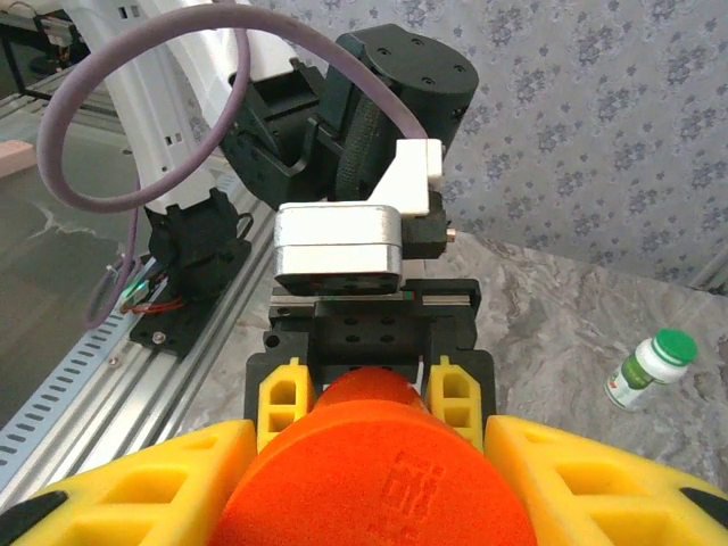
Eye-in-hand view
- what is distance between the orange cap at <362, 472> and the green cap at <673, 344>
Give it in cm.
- 51.6 centimetres
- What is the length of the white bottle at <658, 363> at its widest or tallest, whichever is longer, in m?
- 0.114 metres
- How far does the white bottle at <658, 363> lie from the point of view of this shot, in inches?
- 18.4 inches
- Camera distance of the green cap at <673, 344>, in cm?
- 46.4 centimetres
